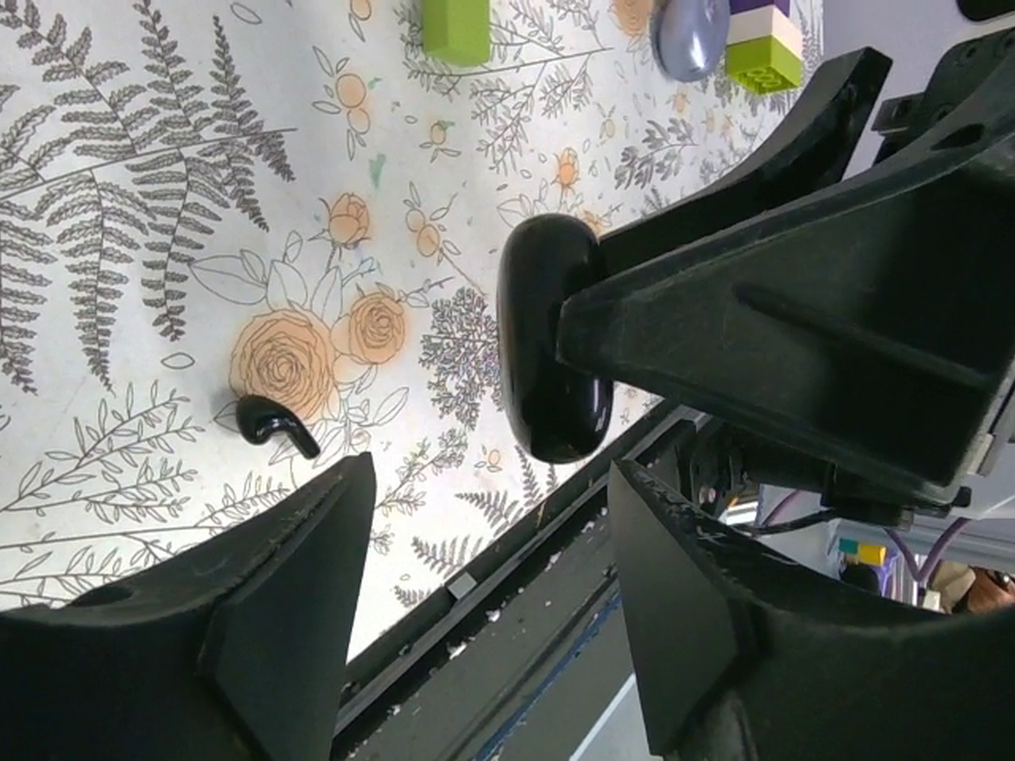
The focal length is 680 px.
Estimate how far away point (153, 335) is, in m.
0.190
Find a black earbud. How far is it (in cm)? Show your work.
Pixel: (264, 416)
Endpoints: (235, 414), (309, 433)
Size in the image = √((309 - 235)² + (433 - 414)²) = 76 px
Physical size ≈ 2.2 cm
Distance = focal length · physical size / size in the image = 680 · 2.2 / 76 = 19.7 cm
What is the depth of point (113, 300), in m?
0.181
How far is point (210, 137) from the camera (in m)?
0.198
